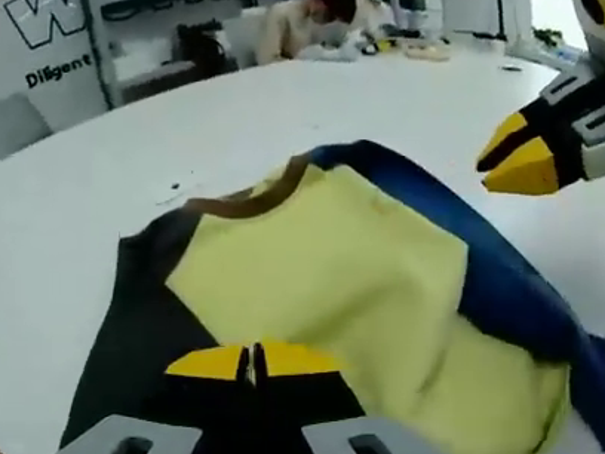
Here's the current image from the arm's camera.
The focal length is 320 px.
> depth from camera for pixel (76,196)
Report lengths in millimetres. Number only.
335
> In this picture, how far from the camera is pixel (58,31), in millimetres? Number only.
1388
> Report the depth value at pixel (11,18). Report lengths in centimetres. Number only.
106.5
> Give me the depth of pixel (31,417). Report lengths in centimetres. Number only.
11.6
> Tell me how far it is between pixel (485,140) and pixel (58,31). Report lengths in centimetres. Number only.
251.0
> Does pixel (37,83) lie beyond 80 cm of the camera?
yes
